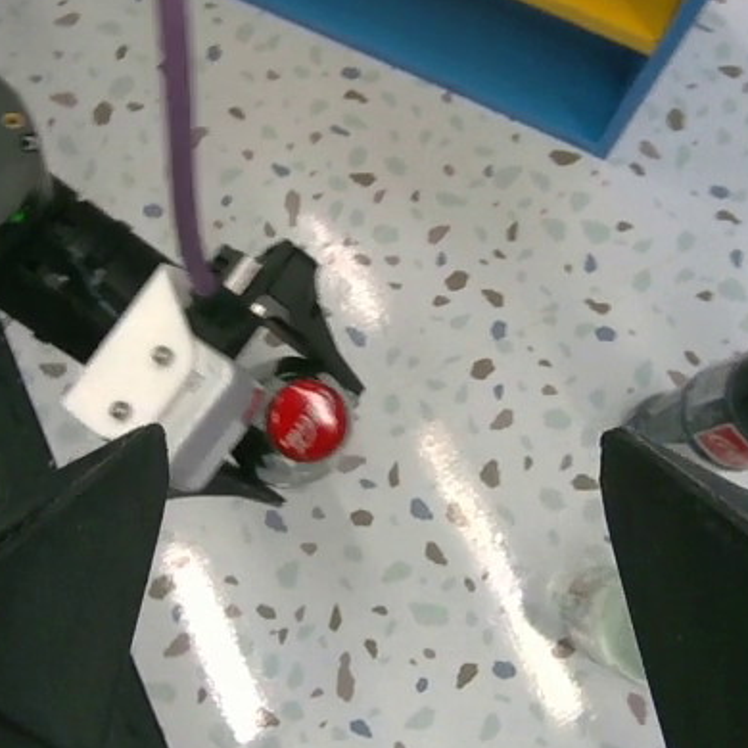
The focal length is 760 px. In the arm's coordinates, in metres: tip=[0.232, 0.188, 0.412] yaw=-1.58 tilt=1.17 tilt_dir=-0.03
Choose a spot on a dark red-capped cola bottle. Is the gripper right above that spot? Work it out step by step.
Dark red-capped cola bottle: at (294, 442)
Going straight down, the gripper lands at: (360, 541)
Gap right in the image ~ -0.025 m
Gap up in the image ~ 0.018 m
Image right, in the arm's axes = (cos(yaw), sin(yaw)) = (cos(-1.58), sin(-1.58)) = (-0.009, -1.000)
Image up, in the arm's axes = (-sin(yaw), cos(yaw)) = (1.000, -0.009)
Move = gap right * image right + gap up * image up = -0.025 * (-0.009, -1.000) + 0.018 * (1.000, -0.009) = (0.018, 0.025) m
Goal = tip + move = (0.232, 0.188) + (0.018, 0.025) = (0.250, 0.213) m
Distance to move = sqrt(0.018**2 + 0.025**2) = 0.031 m
Lined up (within 0.02 m)? 0.031 >= 0.02, so no
